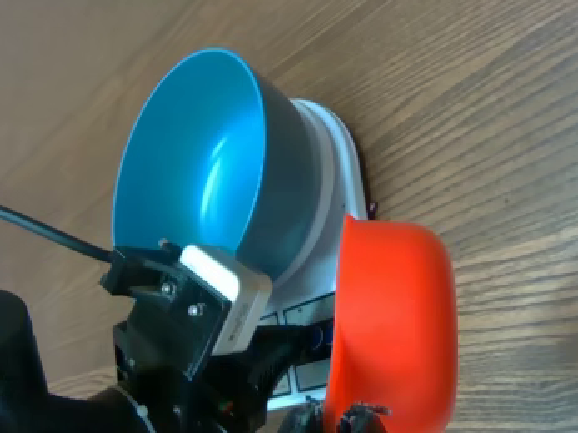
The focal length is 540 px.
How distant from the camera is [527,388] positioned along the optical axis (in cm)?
26.0

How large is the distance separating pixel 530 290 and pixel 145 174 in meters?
0.280

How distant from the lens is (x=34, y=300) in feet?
2.532

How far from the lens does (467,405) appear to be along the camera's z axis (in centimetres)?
28.2

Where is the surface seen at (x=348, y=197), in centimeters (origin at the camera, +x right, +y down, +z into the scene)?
(4.0, -1.2, 34.9)

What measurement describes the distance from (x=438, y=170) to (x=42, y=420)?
0.244 metres

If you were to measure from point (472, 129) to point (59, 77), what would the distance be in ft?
1.956

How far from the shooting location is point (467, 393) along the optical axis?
28.4 cm

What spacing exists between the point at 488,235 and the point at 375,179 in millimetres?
96

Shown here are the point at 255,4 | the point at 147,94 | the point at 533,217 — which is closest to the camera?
the point at 533,217

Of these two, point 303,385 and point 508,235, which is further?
point 303,385

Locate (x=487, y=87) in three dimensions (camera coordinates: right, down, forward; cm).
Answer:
(11.9, -7.7, 31.6)

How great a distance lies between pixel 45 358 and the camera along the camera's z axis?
704 mm

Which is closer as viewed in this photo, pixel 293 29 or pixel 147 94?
pixel 293 29

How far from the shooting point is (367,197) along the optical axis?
368mm

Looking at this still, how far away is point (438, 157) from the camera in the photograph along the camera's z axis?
1.086 feet

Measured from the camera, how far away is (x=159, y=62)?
2.115 ft

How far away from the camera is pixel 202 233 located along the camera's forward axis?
1.386 ft

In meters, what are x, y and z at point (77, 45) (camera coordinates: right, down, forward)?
(-0.248, -0.202, 0.683)

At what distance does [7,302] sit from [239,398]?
11.2 centimetres

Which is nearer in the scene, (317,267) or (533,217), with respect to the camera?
(533,217)

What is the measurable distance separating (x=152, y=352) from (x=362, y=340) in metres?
0.173

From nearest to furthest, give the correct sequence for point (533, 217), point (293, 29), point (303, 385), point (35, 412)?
point (35, 412) → point (533, 217) → point (303, 385) → point (293, 29)
